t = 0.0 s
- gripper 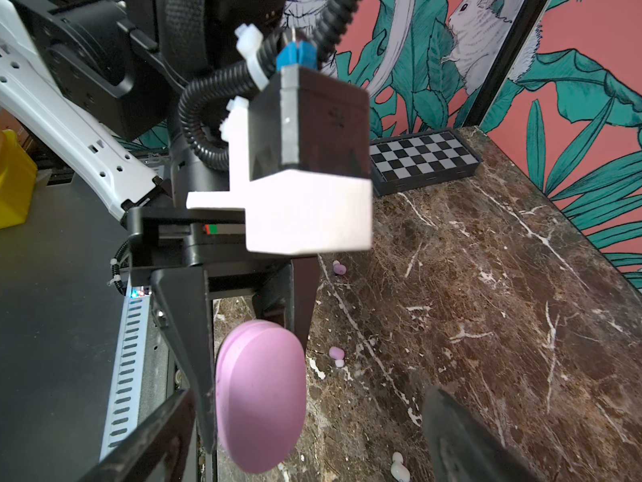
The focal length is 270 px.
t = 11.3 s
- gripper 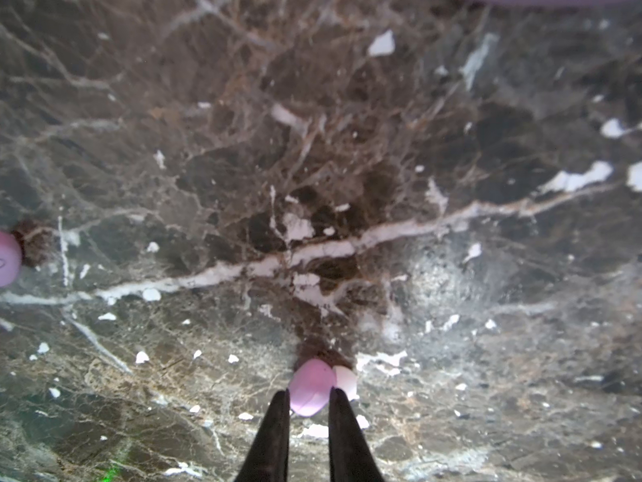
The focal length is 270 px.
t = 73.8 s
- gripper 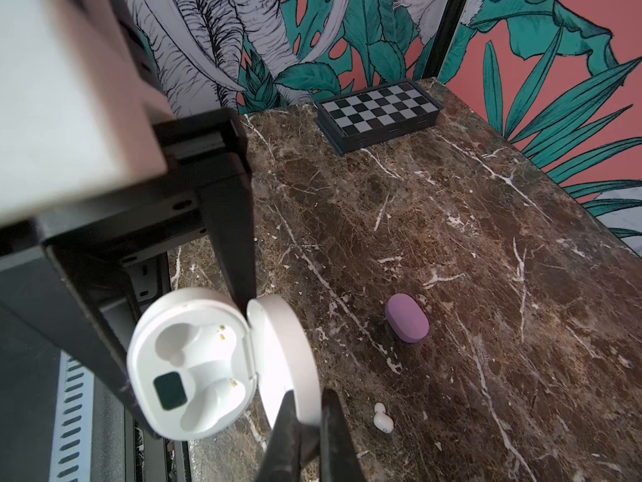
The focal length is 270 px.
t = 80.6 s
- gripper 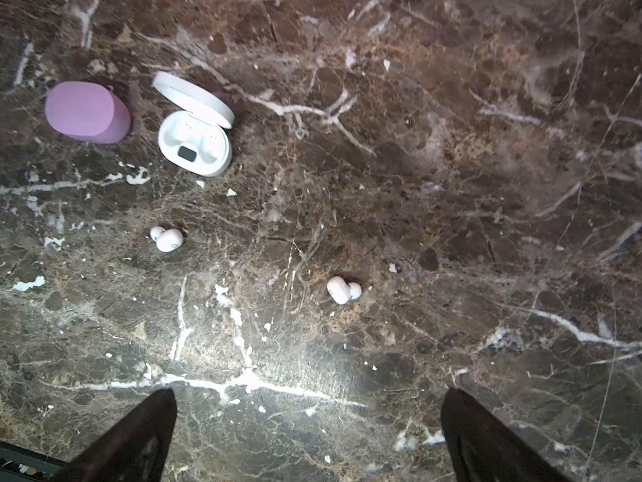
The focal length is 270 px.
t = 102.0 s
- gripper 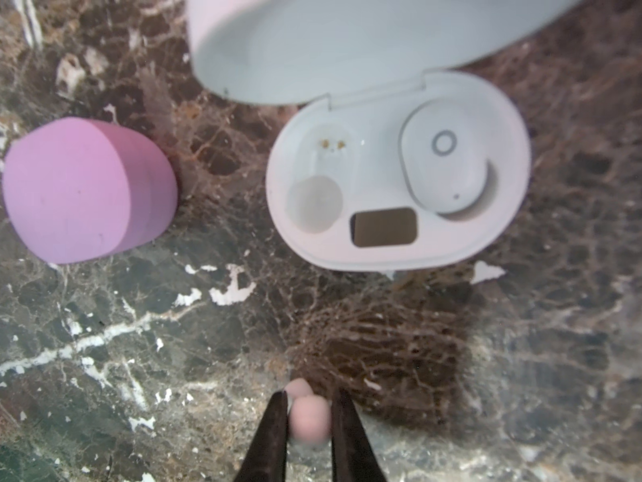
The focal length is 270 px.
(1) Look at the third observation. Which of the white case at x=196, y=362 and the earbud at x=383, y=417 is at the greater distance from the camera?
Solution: the earbud
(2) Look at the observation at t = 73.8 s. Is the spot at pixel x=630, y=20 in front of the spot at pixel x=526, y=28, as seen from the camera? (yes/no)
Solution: yes
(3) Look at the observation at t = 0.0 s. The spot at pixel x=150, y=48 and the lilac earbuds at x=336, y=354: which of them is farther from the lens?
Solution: the lilac earbuds at x=336, y=354
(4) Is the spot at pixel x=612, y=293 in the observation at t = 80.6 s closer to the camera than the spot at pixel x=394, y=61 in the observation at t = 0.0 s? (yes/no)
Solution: yes
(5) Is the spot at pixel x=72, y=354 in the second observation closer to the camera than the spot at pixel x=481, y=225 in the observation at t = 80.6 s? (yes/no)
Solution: yes
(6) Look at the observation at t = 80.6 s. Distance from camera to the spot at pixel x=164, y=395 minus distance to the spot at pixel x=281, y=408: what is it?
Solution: around -14.0cm
